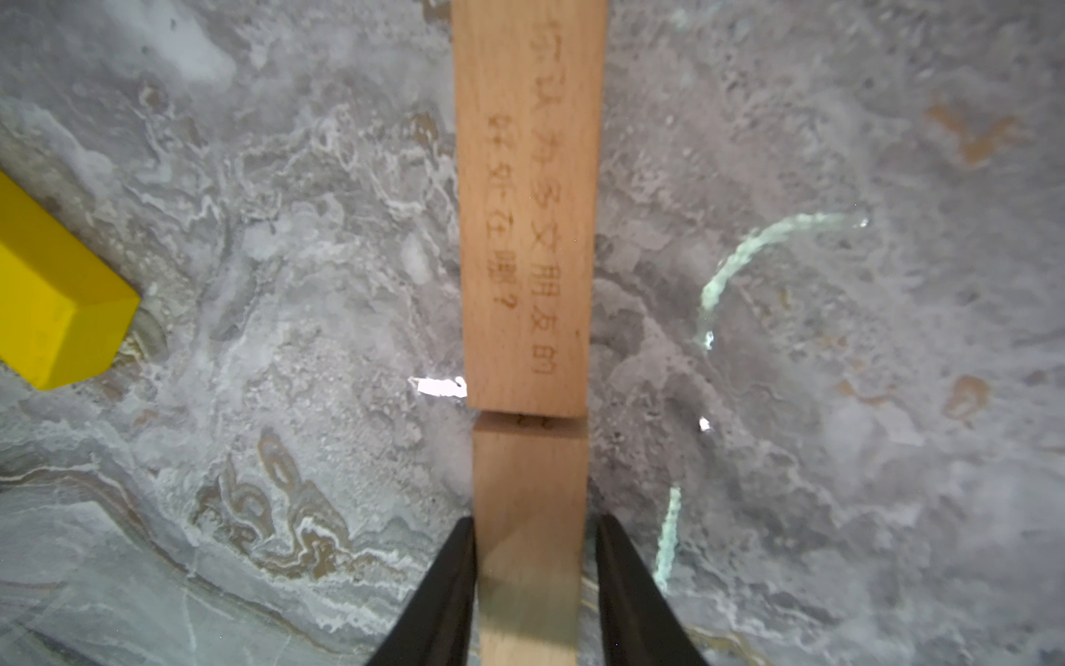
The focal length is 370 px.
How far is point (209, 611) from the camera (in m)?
0.130
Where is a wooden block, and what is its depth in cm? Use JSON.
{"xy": [527, 45], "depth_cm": 5.8}
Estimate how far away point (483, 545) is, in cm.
8.4
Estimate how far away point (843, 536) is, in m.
0.087
